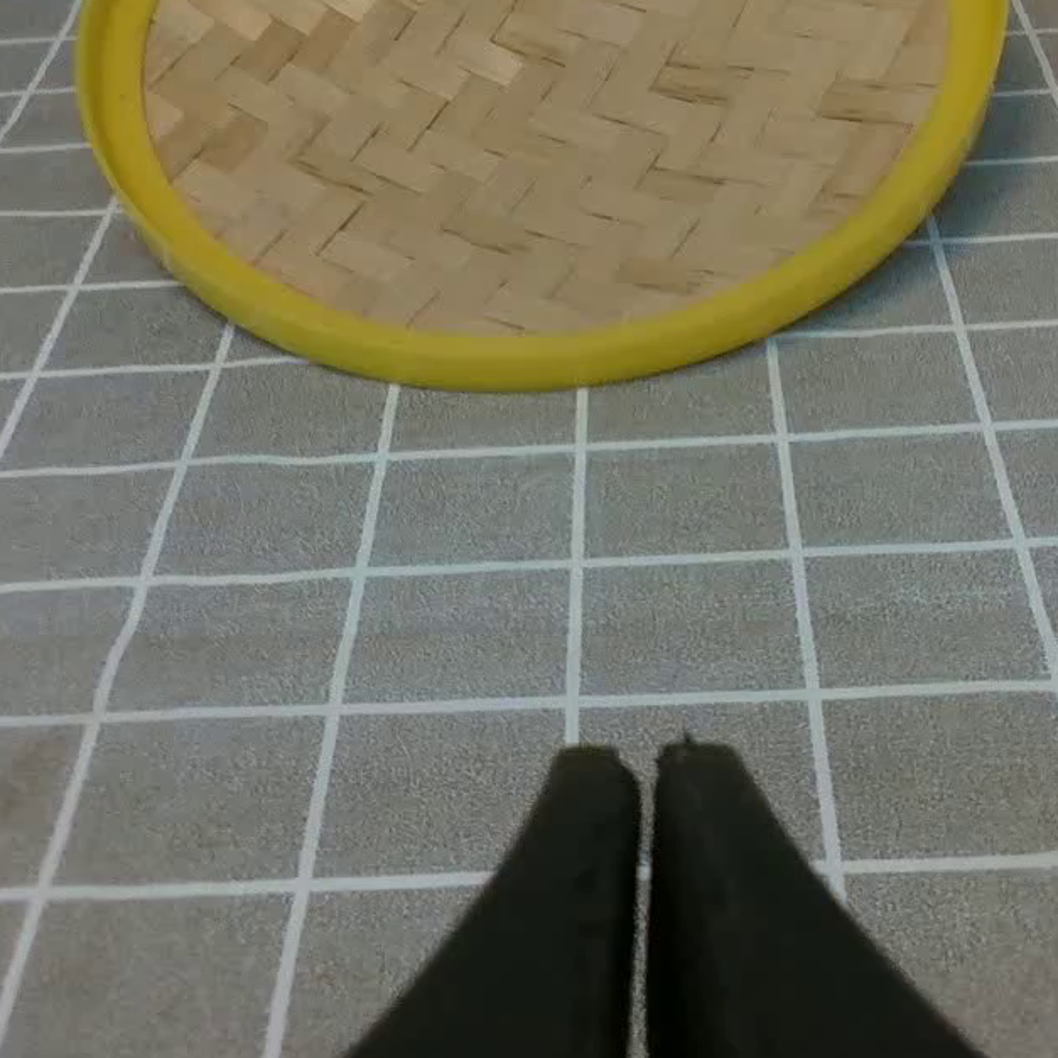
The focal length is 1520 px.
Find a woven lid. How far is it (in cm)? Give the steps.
Location: (540, 107)
Endpoints: (85, 121), (982, 121)
Apparent size = 982 - 85 = 897 px
Actual size ~ 25.2 cm
Depth = focal length * actual size / apparent size = 1520 * 25.2 / 897 = 42.7 cm
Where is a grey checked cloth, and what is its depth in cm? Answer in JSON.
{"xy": [707, 559], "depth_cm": 33.2}
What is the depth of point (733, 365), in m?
0.38
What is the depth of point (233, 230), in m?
0.42
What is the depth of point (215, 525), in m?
0.35
